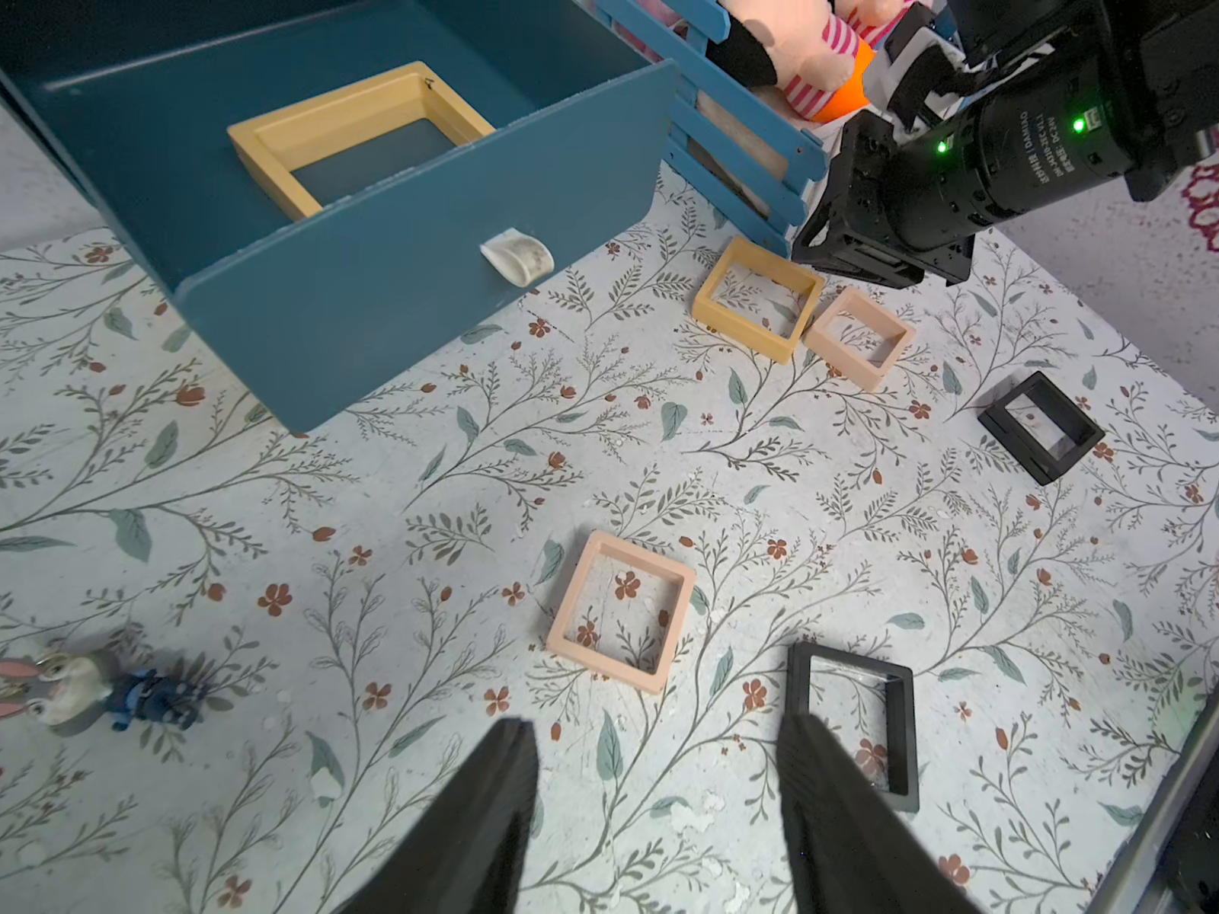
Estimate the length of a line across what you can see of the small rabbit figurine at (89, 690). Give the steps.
Real span ≈ 3.1 cm
Edges: (88, 654), (90, 724)
Span in pixels = √((90 - 88)² + (724 - 654)²) = 70 px
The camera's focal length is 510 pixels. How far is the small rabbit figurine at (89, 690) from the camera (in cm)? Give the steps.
Depth = focal length · real span / span in pixels = 510 · 3.1 / 70 = 22.6 cm
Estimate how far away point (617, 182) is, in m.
0.22
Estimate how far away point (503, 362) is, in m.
0.38
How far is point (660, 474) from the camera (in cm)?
35.9
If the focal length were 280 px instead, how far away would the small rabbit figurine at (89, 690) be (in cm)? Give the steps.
Depth = focal length · real span / span in pixels = 280 · 3.1 / 70 = 12.4 cm
